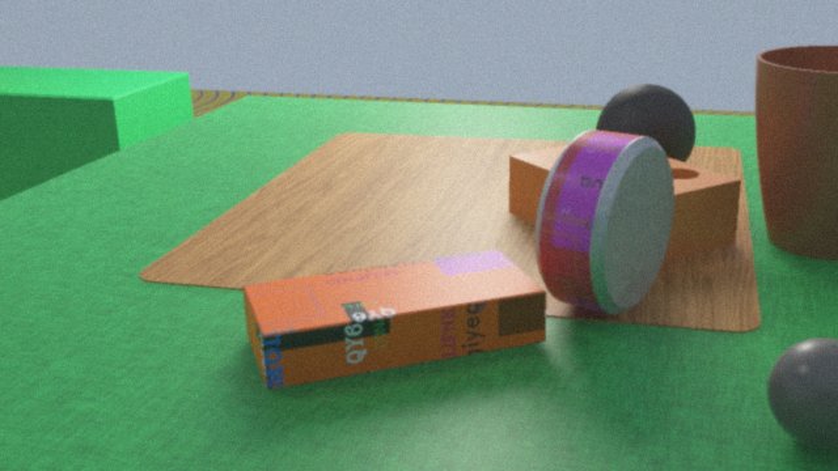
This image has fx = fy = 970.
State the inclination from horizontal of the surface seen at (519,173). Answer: 90°
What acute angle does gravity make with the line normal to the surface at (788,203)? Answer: 79°
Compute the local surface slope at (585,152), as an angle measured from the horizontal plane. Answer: 25°
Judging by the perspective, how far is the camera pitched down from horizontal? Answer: 20°
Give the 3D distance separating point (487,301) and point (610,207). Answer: 6.8 cm
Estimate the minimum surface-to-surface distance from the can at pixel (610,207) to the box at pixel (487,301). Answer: 0.5 cm
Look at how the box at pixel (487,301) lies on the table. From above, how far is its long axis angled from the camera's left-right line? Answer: 18°
